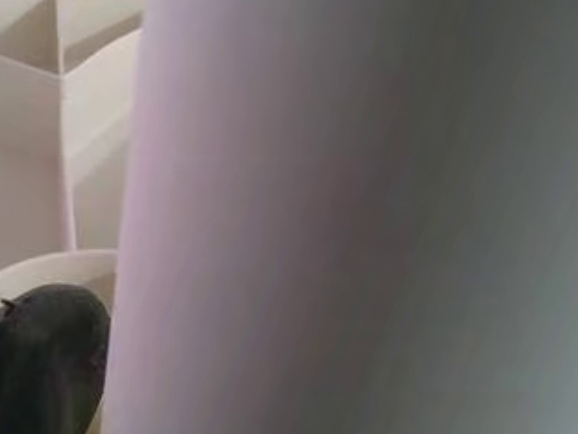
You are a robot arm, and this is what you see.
The leg at (418, 170) is at a depth of 51 mm.
Seen from the camera, the point at (34, 340) lies at a depth of 70 mm.
The straight-line distance between the leg at (418, 170) and the point at (433, 274) is 8 mm.
The distance from the camera to the point at (324, 8) is 49 mm.
The distance from the camera to the point at (433, 274) is 53 mm.
Comparing the point at (28, 335) and the point at (381, 80), the more distant object is the point at (28, 335).
The distance between the lens and the point at (13, 403) is 62 mm.
